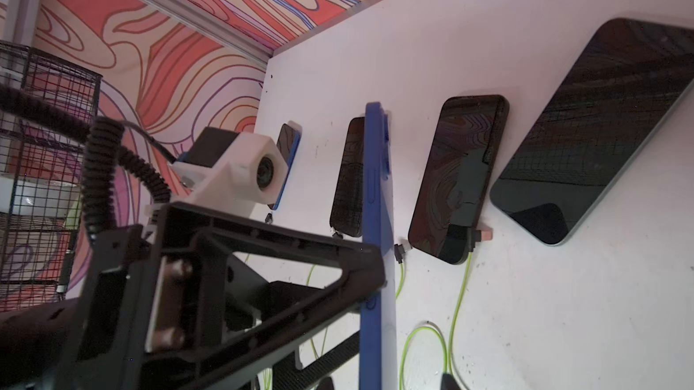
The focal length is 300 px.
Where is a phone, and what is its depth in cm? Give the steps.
Location: (639, 63)
Edges: (559, 86), (639, 148)
Apparent size = sqrt((639 - 559)**2 + (148 - 86)**2) = 101 px
Real size ~ 7.2 cm
Distance from the camera = focal length * real size / apparent size = 300 * 7.2 / 101 = 21.4 cm
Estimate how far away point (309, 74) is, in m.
0.555
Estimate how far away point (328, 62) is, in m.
0.511
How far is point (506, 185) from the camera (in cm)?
25.4
